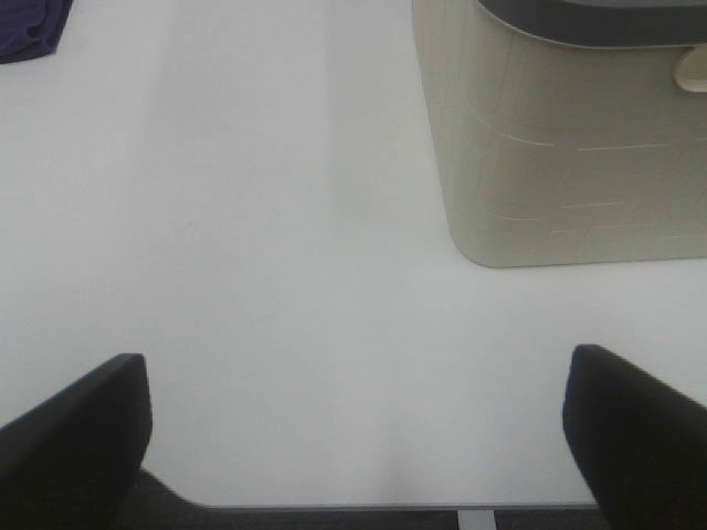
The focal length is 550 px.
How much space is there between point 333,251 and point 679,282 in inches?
9.71

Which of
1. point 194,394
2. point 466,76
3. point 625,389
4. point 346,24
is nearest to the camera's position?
point 625,389

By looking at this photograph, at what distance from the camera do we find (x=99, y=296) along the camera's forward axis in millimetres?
379

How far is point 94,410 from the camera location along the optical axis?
9.6cm

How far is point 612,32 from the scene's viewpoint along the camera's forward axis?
8.54 inches

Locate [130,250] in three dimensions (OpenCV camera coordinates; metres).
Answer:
(-0.160, 0.003, 0.400)

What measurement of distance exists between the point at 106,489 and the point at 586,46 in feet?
0.725

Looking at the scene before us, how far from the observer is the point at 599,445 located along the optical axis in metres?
0.107

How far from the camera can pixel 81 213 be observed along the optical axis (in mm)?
417

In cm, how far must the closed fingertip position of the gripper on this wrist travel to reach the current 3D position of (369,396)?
23.3

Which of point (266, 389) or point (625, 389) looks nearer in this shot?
point (625, 389)

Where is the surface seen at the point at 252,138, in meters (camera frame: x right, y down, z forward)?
(-0.085, -0.090, 0.464)

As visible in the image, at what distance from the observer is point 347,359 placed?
1.174ft

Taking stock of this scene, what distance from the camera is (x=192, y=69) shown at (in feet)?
1.672

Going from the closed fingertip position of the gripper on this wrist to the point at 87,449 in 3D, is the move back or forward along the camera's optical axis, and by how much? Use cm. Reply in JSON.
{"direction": "back", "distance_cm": 2.6}

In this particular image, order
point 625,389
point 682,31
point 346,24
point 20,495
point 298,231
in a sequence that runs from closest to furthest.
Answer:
point 20,495 < point 625,389 < point 682,31 < point 298,231 < point 346,24

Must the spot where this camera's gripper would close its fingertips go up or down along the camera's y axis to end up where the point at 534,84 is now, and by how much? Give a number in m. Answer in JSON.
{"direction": "up", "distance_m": 0.104}

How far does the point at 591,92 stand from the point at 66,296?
0.343 m

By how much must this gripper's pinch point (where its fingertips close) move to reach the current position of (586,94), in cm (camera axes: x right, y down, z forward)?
(10.4, -9.9, 12.9)

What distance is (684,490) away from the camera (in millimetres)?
83

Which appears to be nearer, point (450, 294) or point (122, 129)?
point (450, 294)

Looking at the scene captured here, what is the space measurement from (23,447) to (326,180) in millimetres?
370

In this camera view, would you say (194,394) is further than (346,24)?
No

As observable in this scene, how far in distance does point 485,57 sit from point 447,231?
173 millimetres

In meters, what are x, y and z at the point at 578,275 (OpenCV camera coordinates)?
(0.160, 0.021, 0.396)

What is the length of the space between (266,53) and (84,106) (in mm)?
168

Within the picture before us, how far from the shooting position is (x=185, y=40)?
53.1 cm
